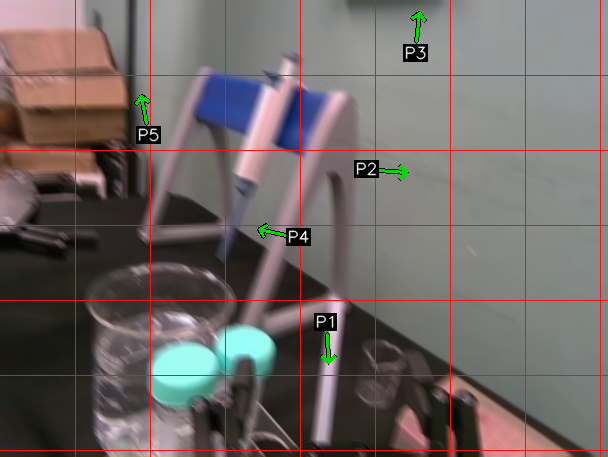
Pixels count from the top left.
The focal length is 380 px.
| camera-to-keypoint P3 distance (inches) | 27.1 |
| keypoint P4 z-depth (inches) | 45.0 |
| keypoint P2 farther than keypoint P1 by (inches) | 22.7 |
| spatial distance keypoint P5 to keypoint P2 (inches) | 56.7 |
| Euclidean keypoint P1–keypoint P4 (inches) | 38.8 |
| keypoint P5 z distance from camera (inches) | 66.9 |
